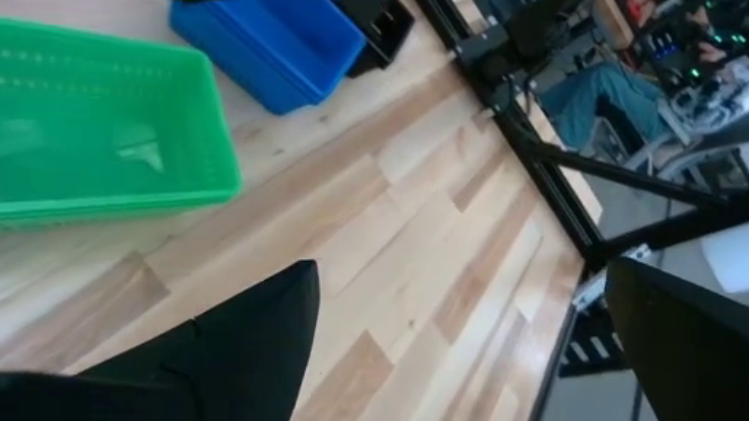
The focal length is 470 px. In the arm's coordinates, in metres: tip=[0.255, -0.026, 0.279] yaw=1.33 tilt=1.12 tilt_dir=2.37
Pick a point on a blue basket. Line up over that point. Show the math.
Blue basket: at (287, 40)
Spot straight below the gripper: (96, 400)
Gap right in the image ≈ 0.062 m
Gap up in the image ≈ 0.353 m
Image right, in the arm's axes = (cos(yaw), sin(yaw)) = (cos(1.33), sin(1.33)) = (0.238, 0.971)
Image up, in the arm's axes = (-sin(yaw), cos(yaw)) = (-0.971, 0.238)
Move = gap right · image right + gap up · image up = 0.062 · (0.238, 0.971) + 0.353 · (-0.971, 0.238) = (-0.328, 0.144) m
New position = tip + move = (0.255, -0.026) + (-0.328, 0.144) = (-0.073, 0.118) m
Distance to move = √((-0.328)² + 0.144²) = 0.358 m
Lined up to begin with (within 0.02 m)? 0.358 ≥ 0.02, so no
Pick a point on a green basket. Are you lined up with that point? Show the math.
Green basket: at (89, 137)
Spot straight below the gripper: (96, 400)
Gap right in the image ≈ -0.058 m
Gap up in the image ≈ 0.167 m
Image right, in the arm's axes = (cos(yaw), sin(yaw)) = (cos(1.33), sin(1.33)) = (0.238, 0.971)
Image up, in the arm's axes = (-sin(yaw), cos(yaw)) = (-0.971, 0.238)
Move = gap right · image right + gap up · image up = -0.058 · (0.238, 0.971) + 0.167 · (-0.971, 0.238) = (-0.176, -0.017) m
New position = tip + move = (0.255, -0.026) + (-0.176, -0.017) = (0.079, -0.043) m
Distance to move = √((-0.176)² + (-0.017)²) = 0.177 m
Lined up (within 0.02 m)? 0.177 ≥ 0.02, so no
